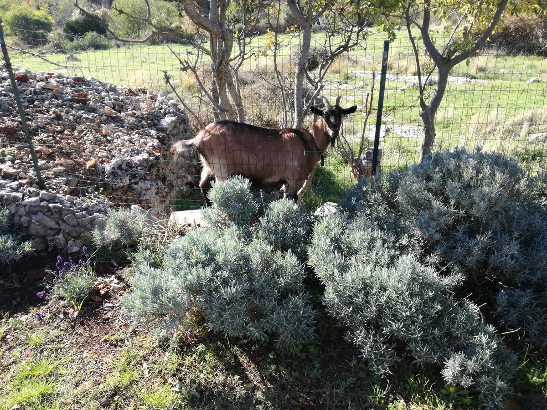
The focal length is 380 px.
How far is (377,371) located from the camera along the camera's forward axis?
2.86m

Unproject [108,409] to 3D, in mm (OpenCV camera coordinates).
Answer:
(-1236, 1530, 2836)

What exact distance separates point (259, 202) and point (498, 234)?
7.30 ft

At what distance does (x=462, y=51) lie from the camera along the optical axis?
18.4ft

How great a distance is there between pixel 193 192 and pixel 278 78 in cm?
268

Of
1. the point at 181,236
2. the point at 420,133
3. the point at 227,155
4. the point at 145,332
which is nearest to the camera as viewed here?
the point at 145,332

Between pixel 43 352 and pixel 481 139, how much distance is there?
842cm

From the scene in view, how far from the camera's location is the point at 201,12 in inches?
235

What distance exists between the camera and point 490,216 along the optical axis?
332cm

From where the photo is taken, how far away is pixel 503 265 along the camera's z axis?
310 centimetres

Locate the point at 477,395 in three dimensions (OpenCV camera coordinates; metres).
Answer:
(1.48, 1.38, 2.75)

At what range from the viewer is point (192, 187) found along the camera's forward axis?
728 cm

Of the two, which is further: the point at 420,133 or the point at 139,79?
the point at 139,79

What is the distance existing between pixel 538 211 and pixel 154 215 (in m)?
4.92

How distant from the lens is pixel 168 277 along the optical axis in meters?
3.21

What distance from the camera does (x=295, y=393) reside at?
115 inches

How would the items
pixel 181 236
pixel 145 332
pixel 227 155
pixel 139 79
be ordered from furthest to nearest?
pixel 139 79, pixel 227 155, pixel 181 236, pixel 145 332

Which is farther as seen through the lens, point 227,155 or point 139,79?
point 139,79

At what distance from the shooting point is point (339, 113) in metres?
5.20

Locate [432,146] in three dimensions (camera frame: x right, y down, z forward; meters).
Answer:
(2.44, -0.90, 5.81)

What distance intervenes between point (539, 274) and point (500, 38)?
19472 mm

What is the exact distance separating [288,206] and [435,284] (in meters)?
1.52

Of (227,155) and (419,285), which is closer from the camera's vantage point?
(419,285)
